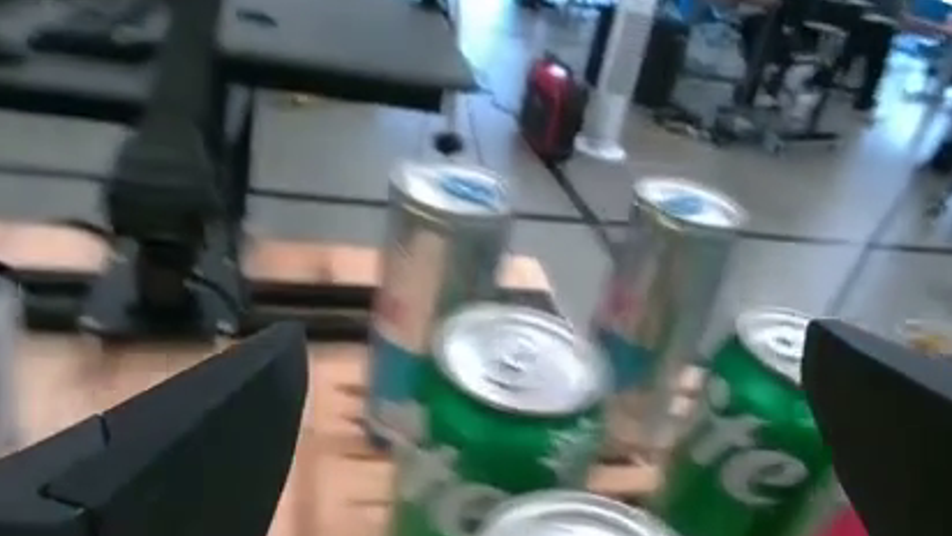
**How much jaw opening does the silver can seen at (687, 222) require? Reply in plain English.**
That'd be about 5.0 cm.

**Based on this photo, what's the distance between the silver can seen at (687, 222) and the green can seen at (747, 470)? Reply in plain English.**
Straight line: 11.4 cm.

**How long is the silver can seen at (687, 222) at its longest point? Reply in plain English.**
13.1 cm.

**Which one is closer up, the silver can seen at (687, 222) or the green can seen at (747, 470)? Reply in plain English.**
Should be the green can.

